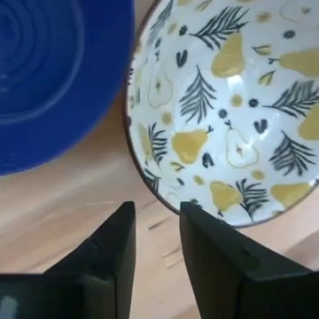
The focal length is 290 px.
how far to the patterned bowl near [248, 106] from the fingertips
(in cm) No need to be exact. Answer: 10
